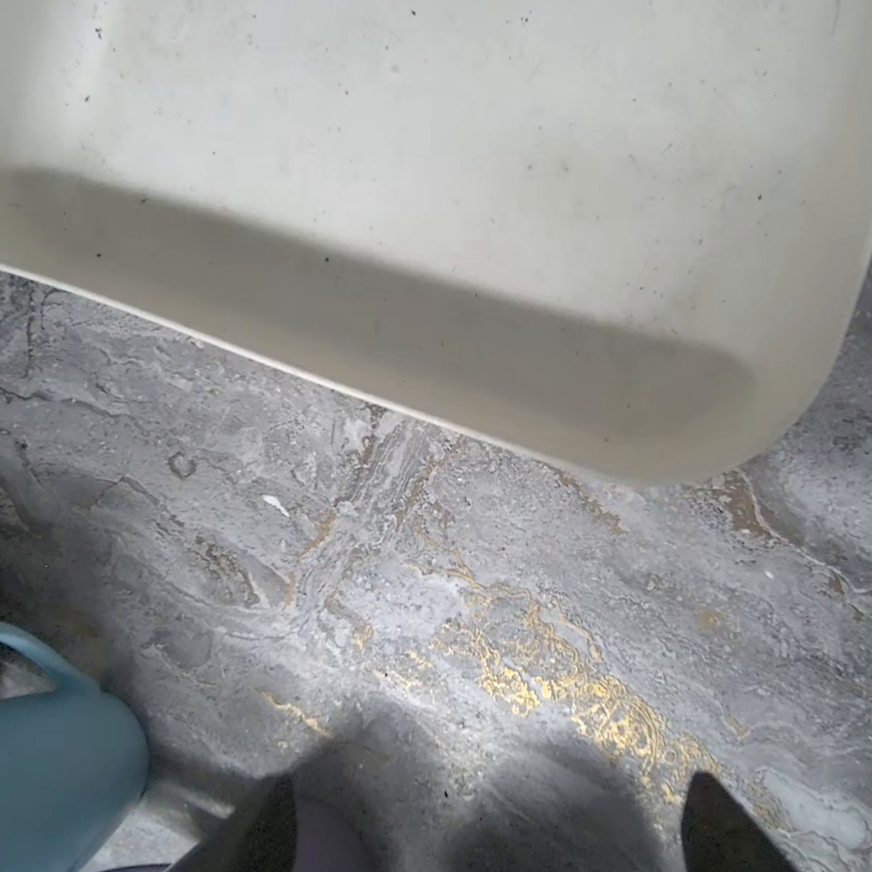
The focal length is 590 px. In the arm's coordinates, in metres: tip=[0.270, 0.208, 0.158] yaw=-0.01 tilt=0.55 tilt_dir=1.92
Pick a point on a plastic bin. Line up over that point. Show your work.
Plastic bin: at (403, 140)
Where the gripper would land: (559, 620)
Error right in the image ≈ -0.064 m
Error up in the image ≈ 0.190 m
Image right, in the arm's axes = (cos(yaw), sin(yaw)) = (cos(-0.01), sin(-0.01)) = (1.000, -0.010)
Image up, in the arm's axes = (-sin(yaw), cos(yaw)) = (0.010, 1.000)
Move = error right * image right + error up * image up = -0.064 * (1.000, -0.010) + 0.190 * (0.010, 1.000) = (-0.062, 0.191) m
Target = tip + move = (0.270, 0.208) + (-0.062, 0.191) = (0.208, 0.399) m
Length of the move = sqrt((-0.062)^2 + 0.191^2) = 0.201 m
Lined up already (within 0.02 m)? 0.201 >= 0.02, so no
